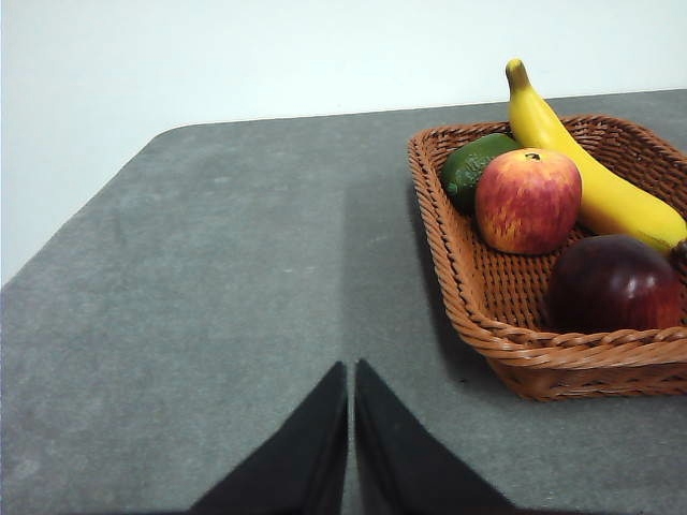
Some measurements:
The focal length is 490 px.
What's the z-distance of the red-orange fruit at column 528, row 200 from the camera (mm)?
Answer:
The range from the camera to the red-orange fruit at column 528, row 200 is 314 millimetres.
Depth estimate for the brown wicker basket at column 505, row 338, please. I need it in mm.
Answer:
From where the picture was taken, the brown wicker basket at column 505, row 338 is about 209 millimetres away.
Compare the depth of the yellow banana at column 590, row 182 and the plum at column 614, row 283; which is closer to the camera?
Answer:
When the yellow banana at column 590, row 182 and the plum at column 614, row 283 are compared by distance to the camera, the closer is the plum.
Of the spot at column 336, row 241 and the spot at column 622, row 493, which has the smaller depth?
Answer:
In the comparison between the spot at column 336, row 241 and the spot at column 622, row 493, the closer to the camera is the spot at column 622, row 493.
For this photo, is the spot at column 469, row 46 or the spot at column 598, row 466 closer to the camera?
Answer:
For the spot at column 469, row 46 versus the spot at column 598, row 466, closer to the camera is the spot at column 598, row 466.
Looking at this photo, what's the depth of the spot at column 579, row 442 (mm)?
Answer:
Measured from the camera, the spot at column 579, row 442 is 233 millimetres away.
